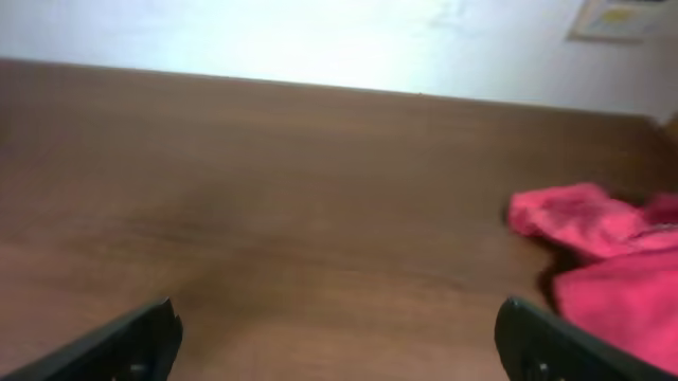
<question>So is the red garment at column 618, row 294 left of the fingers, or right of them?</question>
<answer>Right.</answer>
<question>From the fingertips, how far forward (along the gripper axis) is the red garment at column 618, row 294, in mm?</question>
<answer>About 186 mm.</answer>
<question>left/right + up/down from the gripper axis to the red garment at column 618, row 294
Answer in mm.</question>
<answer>Right 270 mm and down 157 mm.</answer>
